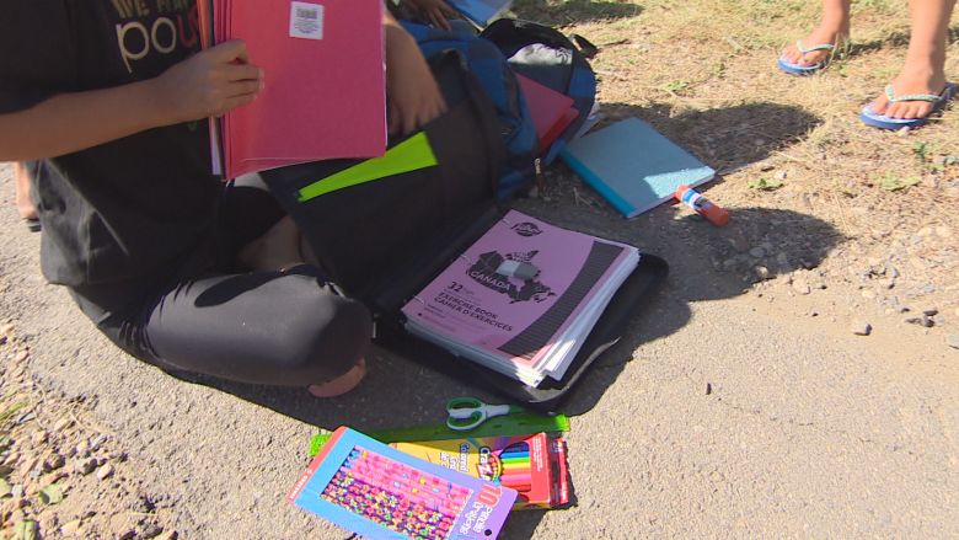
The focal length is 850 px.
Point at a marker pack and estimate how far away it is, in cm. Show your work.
Position in the image: (505, 464)
Endpoints: (391, 443), (568, 479)
Size in the image = √((568 − 391)² + (479 − 443)²) = 181 px
Real size ≈ 21.5 cm
Distance from the camera = focal length × real size / size in the image = 850 × 21.5 / 181 = 101.0 cm
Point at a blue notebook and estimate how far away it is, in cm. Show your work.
Position in the image: (633, 165)
Endpoints: (561, 153), (711, 178)
Size in the image = √((711 − 561)² + (178 − 153)²) = 152 px
Real size ≈ 26.2 cm
Distance from the camera = focal length × real size / size in the image = 850 × 26.2 / 152 = 146.5 cm
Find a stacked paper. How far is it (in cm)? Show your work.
Position in the image: (521, 304)
Endpoints: (413, 333), (637, 260)
Size in the image = √((637 − 413)² + (333 − 260)²) = 236 px
Real size ≈ 32.4 cm
Distance from the camera = focal length × real size / size in the image = 850 × 32.4 / 236 = 116.7 cm
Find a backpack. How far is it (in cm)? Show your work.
Position in the image: (507, 90)
Endpoints: (485, 31), (561, 149)
Size in the image = √((561 − 485)² + (149 − 31)²) = 140 px
Real size ≈ 24.1 cm
Distance from the camera = focal length × real size / size in the image = 850 × 24.1 / 140 = 146.3 cm
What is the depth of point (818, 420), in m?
1.04
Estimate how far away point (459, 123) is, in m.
1.24
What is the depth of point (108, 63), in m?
0.97
